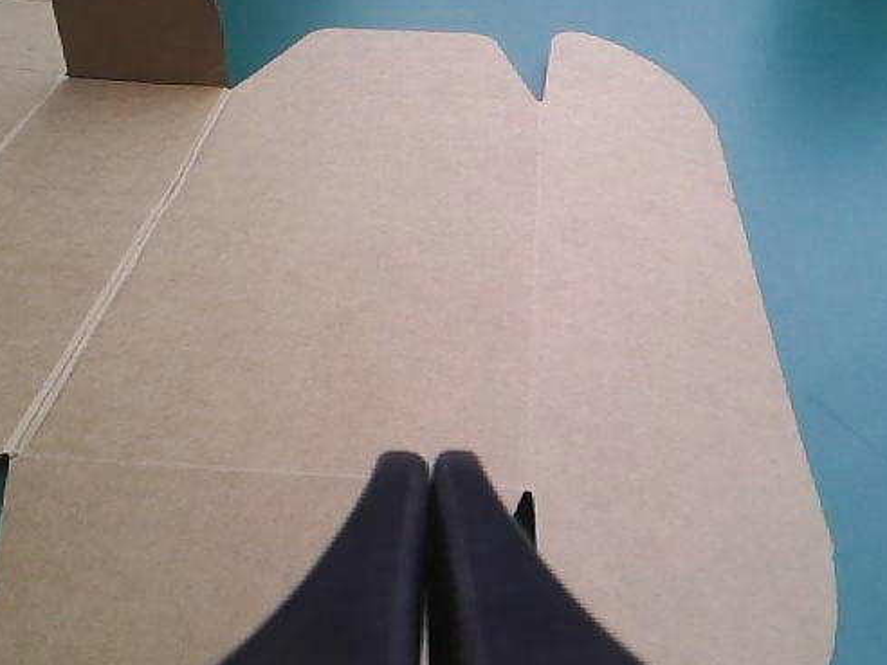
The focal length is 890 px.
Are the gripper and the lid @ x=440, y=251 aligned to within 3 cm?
no

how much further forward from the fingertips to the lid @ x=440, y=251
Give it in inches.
11.4 in

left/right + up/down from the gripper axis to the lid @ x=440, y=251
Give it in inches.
0.3 in to the right, 2.4 in down

